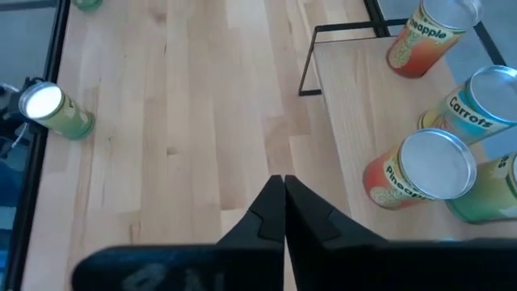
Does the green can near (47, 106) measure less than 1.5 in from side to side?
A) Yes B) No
B) No
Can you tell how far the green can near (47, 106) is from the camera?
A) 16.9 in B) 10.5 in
A) 16.9 in
